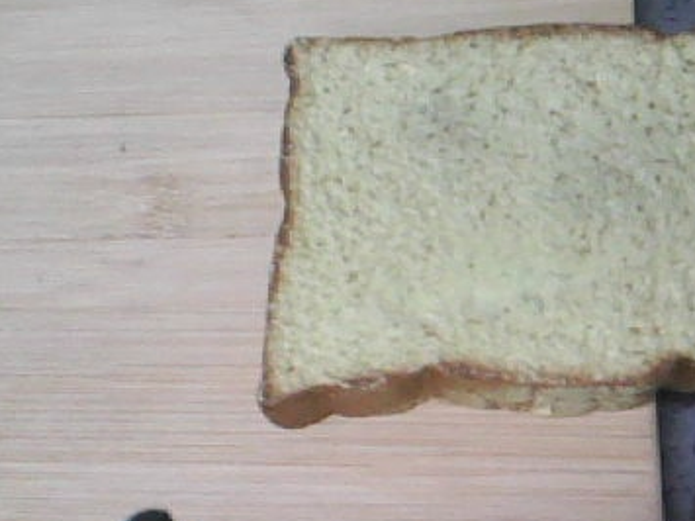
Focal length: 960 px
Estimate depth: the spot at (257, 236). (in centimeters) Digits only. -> 28.7
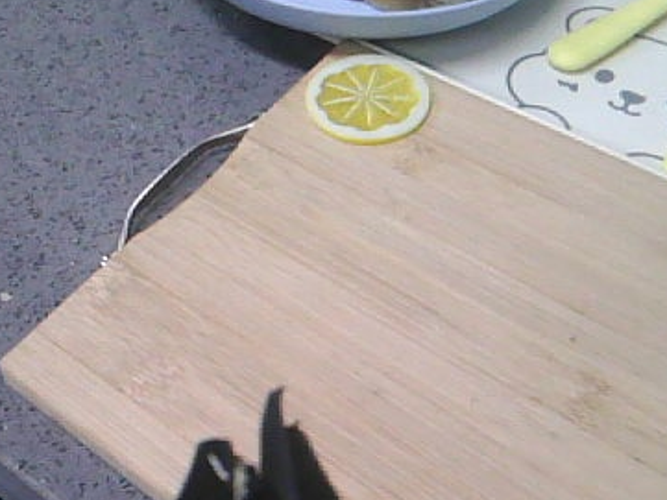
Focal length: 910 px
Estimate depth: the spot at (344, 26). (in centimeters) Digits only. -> 43.7
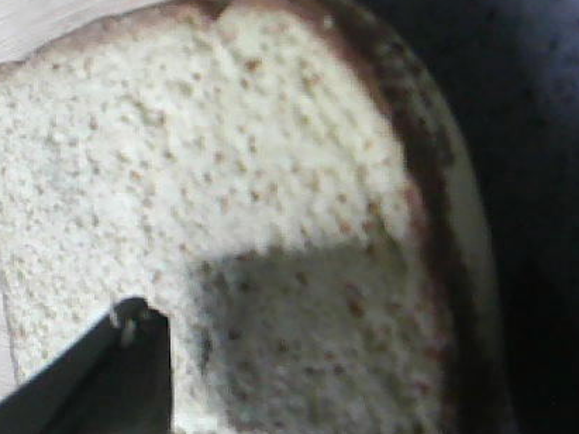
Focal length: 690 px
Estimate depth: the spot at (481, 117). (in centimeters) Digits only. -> 12.5
